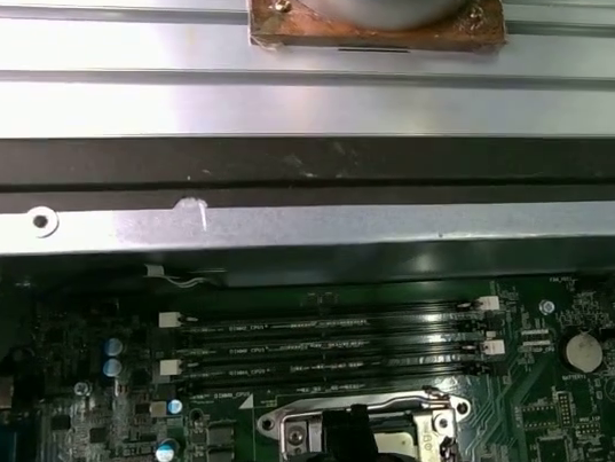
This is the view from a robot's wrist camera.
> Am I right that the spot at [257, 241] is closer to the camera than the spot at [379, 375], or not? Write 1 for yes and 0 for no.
1
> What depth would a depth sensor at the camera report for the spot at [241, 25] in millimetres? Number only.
273
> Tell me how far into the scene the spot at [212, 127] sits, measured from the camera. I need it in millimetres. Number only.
259
